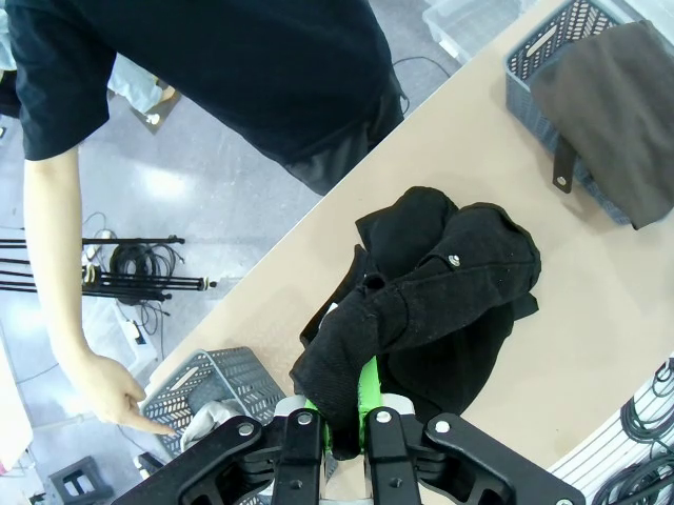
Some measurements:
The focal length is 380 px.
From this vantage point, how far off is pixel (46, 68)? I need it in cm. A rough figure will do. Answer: Its depth is about 29 centimeters.
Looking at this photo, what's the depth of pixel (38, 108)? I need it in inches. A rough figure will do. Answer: Roughly 12 inches.
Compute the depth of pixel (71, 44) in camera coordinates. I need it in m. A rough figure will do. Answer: Roughly 0.30 meters.
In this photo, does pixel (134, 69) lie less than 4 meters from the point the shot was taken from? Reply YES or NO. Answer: YES.
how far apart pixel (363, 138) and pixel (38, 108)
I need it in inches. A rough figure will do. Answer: My estimate is 25 inches.
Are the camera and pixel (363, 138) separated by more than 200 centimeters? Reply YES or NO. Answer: NO.
